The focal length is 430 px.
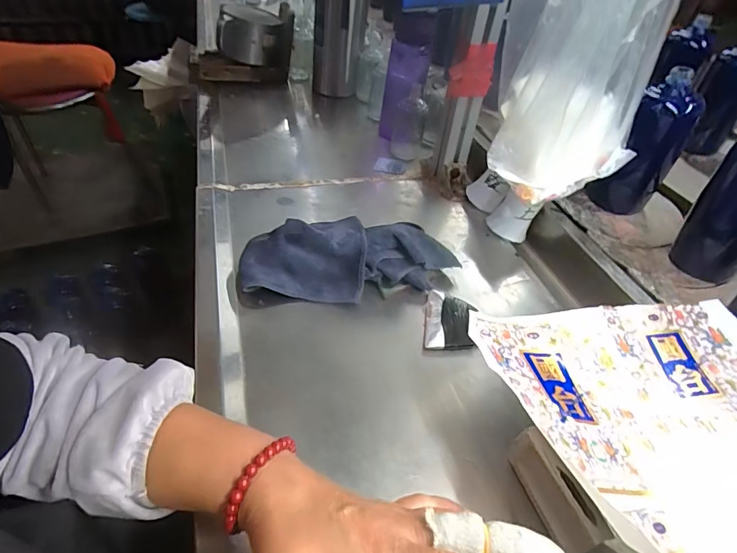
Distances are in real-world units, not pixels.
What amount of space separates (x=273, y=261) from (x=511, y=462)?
31.4 centimetres

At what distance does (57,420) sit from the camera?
0.884 ft

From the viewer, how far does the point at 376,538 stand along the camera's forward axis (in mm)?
223

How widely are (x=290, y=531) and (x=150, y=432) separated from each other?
0.118 meters

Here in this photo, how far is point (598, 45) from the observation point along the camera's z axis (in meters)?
0.329

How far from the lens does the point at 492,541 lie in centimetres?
23.1

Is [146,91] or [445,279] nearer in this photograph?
[445,279]

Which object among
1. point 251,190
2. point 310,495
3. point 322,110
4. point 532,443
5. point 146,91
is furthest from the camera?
point 146,91

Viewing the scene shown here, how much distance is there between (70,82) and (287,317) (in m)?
1.523

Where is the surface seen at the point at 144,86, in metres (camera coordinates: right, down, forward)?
(-1.048, -0.888, 1.913)

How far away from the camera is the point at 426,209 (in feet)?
2.233

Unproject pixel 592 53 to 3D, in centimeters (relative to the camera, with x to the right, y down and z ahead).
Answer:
(17.3, -17.2, 33.1)

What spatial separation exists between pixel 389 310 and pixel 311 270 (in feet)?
0.332

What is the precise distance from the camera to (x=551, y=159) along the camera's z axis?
38.4cm

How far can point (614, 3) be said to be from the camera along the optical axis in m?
0.318

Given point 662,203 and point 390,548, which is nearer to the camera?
point 390,548

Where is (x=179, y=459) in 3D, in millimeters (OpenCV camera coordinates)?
(-117, 113, 263)

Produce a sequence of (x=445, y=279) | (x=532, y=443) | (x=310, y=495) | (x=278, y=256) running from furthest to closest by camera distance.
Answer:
(x=445, y=279), (x=278, y=256), (x=532, y=443), (x=310, y=495)

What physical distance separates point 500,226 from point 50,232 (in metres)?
1.669

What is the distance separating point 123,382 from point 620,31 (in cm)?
45.9

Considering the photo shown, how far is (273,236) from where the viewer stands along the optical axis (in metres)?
0.505

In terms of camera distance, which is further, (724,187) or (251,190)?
(251,190)

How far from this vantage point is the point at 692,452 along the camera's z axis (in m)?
0.358
